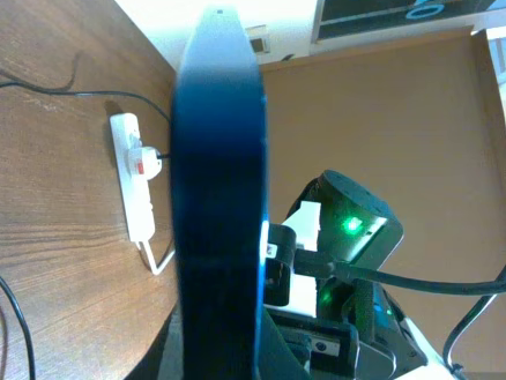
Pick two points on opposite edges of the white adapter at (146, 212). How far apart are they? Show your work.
Actual size ≈ 29.2 cm
Opposite edges: (130, 113), (157, 274)
Size in pixels = √((157 - 130)² + (274 - 113)²) = 163 px
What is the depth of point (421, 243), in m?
0.90
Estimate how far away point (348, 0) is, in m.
0.81
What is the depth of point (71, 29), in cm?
50.2
